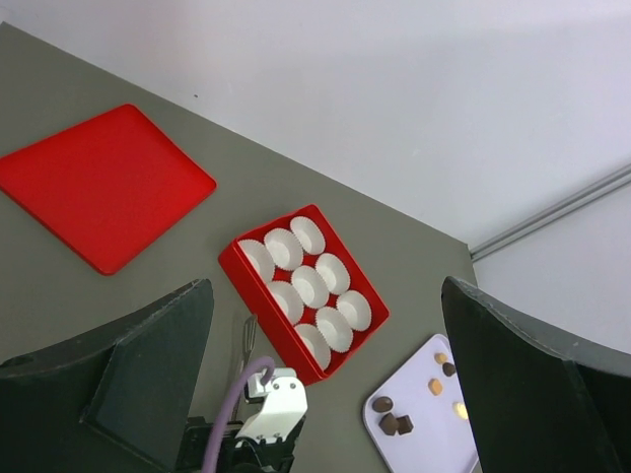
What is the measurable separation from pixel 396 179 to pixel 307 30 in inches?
15.53

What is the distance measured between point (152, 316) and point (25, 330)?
17.54 inches

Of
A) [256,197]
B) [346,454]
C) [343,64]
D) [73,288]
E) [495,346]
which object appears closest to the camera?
[495,346]

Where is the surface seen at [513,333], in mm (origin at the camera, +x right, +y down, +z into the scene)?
(46, 22, 90)

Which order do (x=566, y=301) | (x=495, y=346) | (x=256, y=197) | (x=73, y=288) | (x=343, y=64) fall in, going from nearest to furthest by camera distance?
(x=495, y=346) < (x=73, y=288) < (x=343, y=64) < (x=256, y=197) < (x=566, y=301)

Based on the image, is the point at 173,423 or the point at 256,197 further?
the point at 256,197

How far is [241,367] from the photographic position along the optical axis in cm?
56.4

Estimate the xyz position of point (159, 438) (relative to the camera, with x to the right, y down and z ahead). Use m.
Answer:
(-0.041, 0.053, 0.104)

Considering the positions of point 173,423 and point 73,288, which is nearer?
point 173,423

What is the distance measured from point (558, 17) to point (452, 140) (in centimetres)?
26.8

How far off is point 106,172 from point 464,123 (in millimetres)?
640

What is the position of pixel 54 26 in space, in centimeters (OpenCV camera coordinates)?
(-40.7, -32.6, 61.9)

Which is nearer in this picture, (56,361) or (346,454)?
(56,361)

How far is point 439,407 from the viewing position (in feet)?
2.45

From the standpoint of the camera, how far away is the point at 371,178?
90.0cm

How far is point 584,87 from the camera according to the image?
27.50 inches

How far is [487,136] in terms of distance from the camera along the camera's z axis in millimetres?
795

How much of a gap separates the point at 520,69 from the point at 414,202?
0.38 meters

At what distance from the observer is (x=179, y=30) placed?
0.62 meters

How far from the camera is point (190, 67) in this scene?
2.211ft

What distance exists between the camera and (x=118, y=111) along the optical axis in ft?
2.10

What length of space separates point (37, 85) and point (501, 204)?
97.1 centimetres

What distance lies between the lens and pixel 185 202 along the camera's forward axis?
0.64 meters
